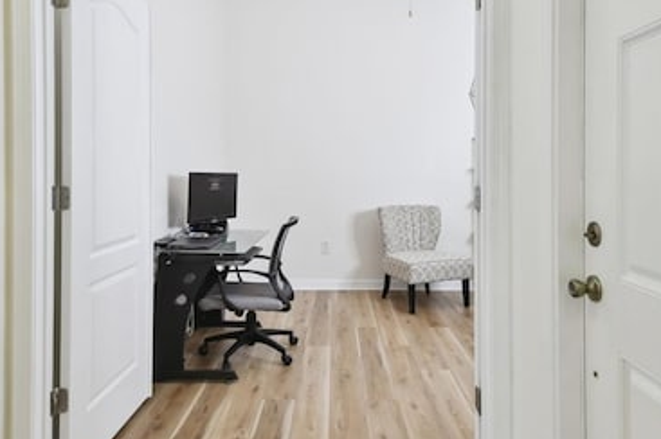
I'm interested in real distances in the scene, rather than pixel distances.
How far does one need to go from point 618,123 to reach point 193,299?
8.20ft

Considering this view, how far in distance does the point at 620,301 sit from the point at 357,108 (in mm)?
4223

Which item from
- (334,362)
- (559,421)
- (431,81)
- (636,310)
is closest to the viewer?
(636,310)

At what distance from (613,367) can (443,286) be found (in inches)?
161

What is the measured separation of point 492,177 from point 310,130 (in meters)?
3.64

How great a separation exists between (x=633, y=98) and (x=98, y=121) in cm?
188

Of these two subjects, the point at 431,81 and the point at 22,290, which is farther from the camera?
the point at 431,81

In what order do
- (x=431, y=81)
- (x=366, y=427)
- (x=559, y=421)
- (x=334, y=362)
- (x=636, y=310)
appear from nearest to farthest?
(x=636, y=310) < (x=559, y=421) < (x=366, y=427) < (x=334, y=362) < (x=431, y=81)

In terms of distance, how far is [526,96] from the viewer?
157cm

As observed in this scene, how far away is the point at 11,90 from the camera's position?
1727mm

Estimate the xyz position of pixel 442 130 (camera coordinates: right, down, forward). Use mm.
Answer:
(1117, -906, 5208)

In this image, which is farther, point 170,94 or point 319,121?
point 319,121

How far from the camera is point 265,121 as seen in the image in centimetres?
523

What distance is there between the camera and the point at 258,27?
16.9 feet

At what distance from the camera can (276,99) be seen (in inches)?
205

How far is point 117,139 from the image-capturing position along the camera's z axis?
228 centimetres

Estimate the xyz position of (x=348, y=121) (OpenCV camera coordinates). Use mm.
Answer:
(181, -1000, 5231)

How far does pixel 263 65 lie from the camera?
204 inches

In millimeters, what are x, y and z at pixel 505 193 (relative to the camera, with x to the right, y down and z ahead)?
(579, -92, 1740)

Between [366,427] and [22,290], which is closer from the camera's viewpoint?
[22,290]

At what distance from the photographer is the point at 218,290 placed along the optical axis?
333 cm

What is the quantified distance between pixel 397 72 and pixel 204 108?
1964 mm

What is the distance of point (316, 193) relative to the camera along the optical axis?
5285 millimetres
